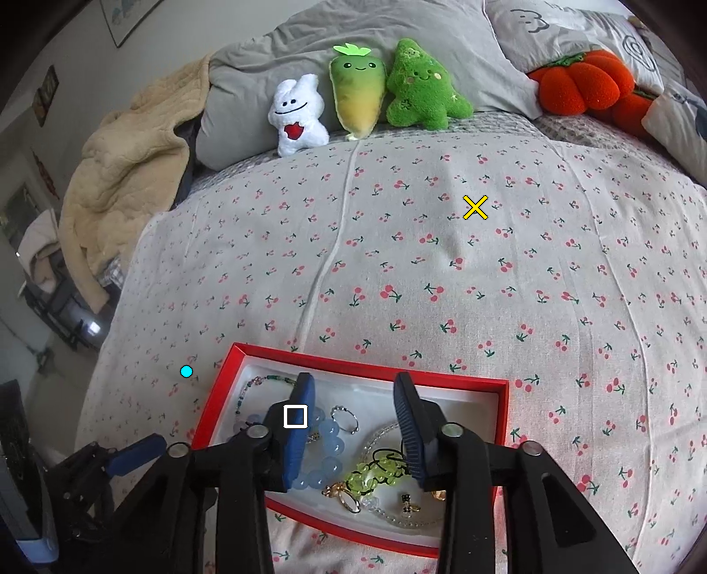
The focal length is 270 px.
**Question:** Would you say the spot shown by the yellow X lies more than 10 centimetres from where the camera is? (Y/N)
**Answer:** Y

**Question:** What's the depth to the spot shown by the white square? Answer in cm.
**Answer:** 8.9

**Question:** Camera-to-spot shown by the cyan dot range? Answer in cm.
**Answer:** 24.4

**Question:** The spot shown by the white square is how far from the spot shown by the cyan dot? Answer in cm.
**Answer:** 22.3

